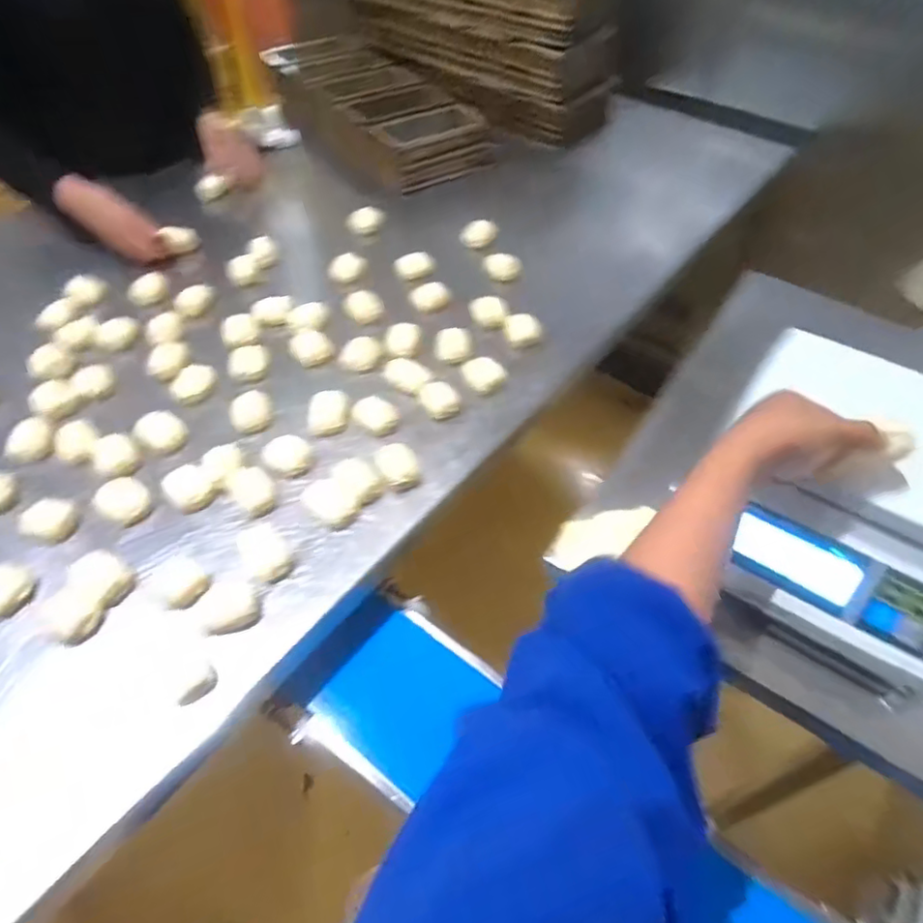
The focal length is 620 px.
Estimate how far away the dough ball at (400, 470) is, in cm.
76.7
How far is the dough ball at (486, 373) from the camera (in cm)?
87.1
